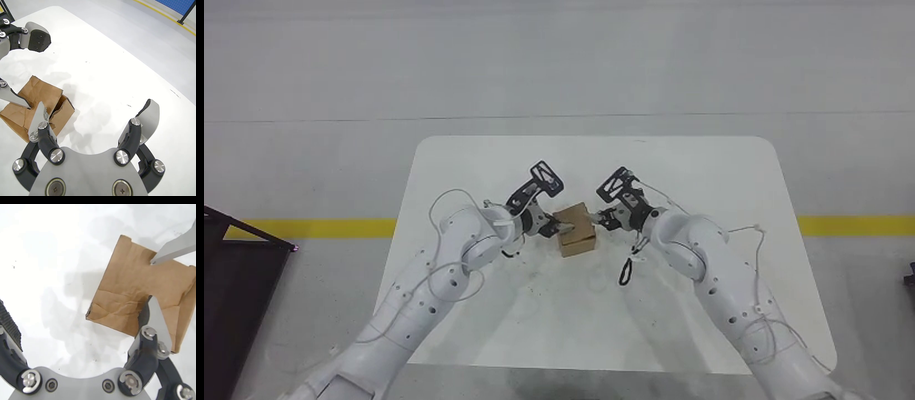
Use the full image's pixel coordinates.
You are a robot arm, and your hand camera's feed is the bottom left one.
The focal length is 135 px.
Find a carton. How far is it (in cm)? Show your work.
Position in the image: (140, 281)
Edges: (102, 276), (193, 311)
Size in the image = √((193 − 102)² + (311 − 276)²) = 97 px
Actual size ≈ 8.7 cm
Distance from the camera = focal length × actual size / size in the image = 135 × 8.7 / 97 = 12.1 cm
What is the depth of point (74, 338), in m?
0.194
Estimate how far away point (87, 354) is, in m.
0.189
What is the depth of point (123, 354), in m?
0.186
